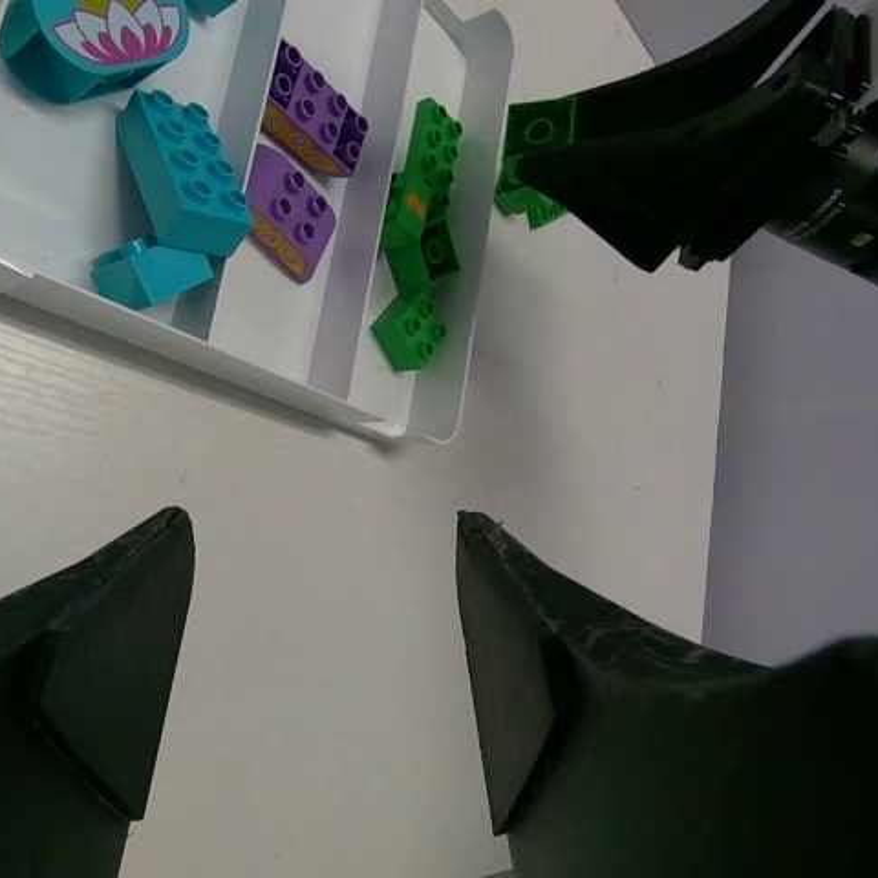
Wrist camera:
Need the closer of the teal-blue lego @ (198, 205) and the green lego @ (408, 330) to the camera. the teal-blue lego
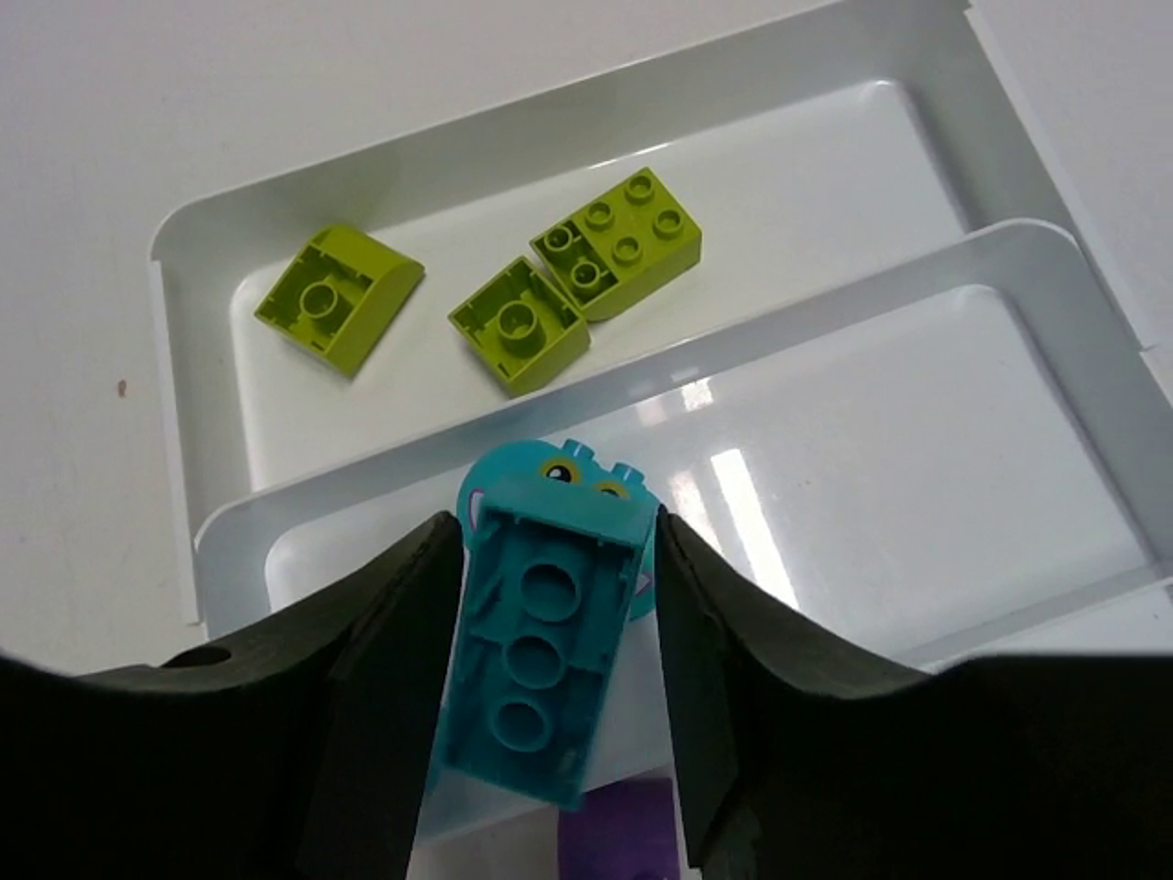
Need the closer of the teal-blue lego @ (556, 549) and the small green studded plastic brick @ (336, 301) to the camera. the teal-blue lego
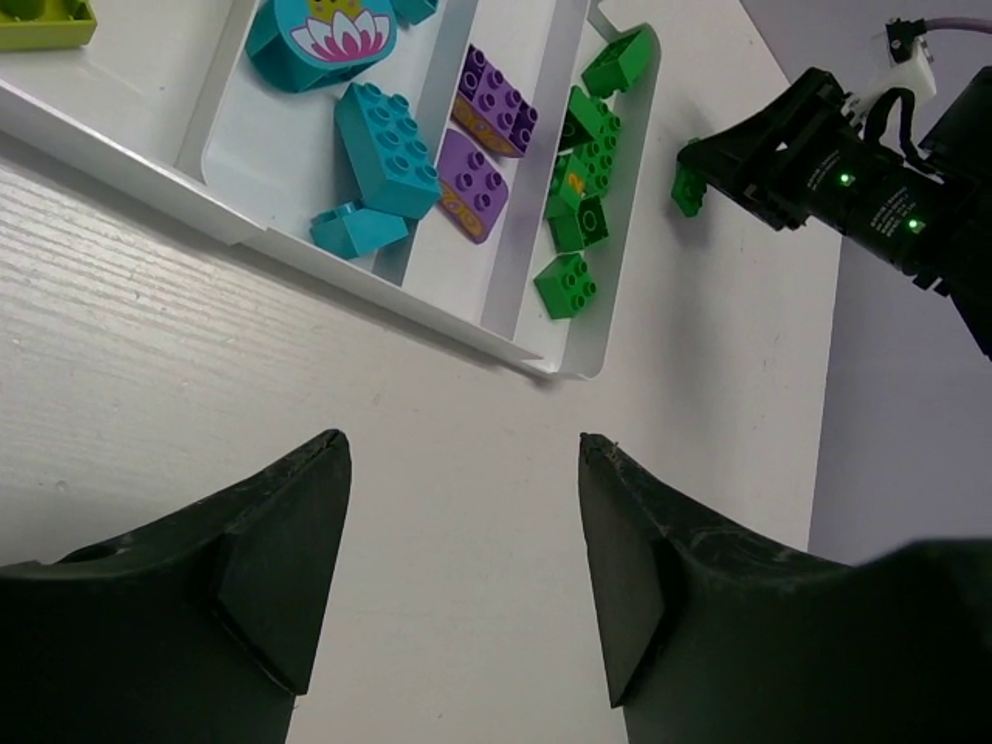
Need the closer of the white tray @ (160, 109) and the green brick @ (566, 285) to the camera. the white tray
